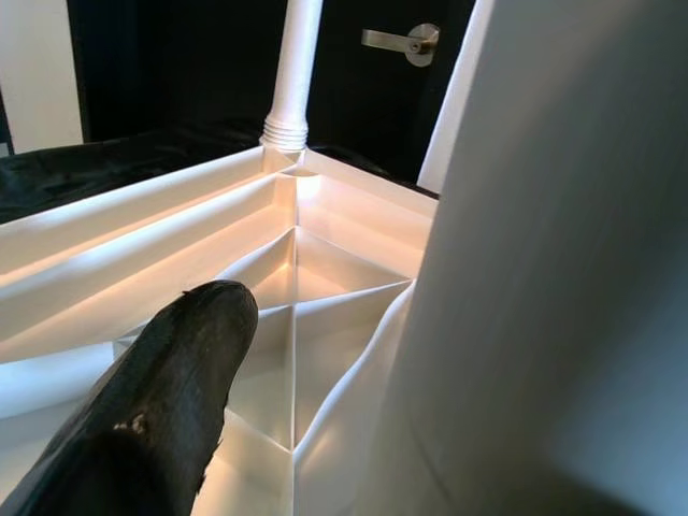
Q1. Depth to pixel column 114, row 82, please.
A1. 84.8 cm.

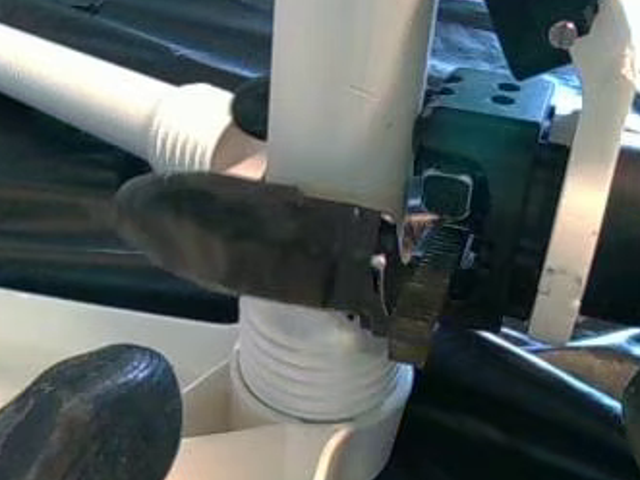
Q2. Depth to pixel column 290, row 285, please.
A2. 16.5 cm.

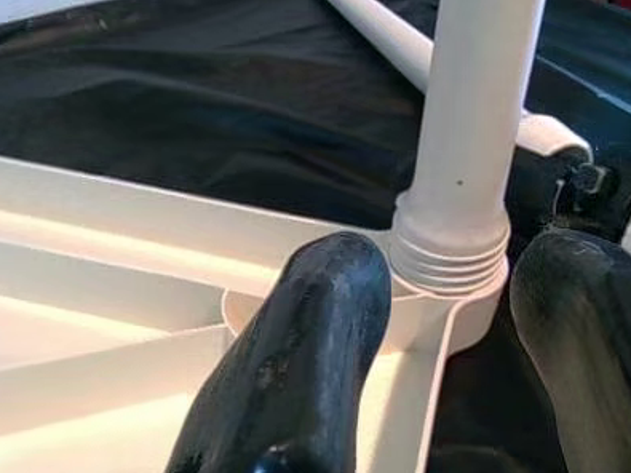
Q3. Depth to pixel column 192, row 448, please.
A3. 6.5 cm.

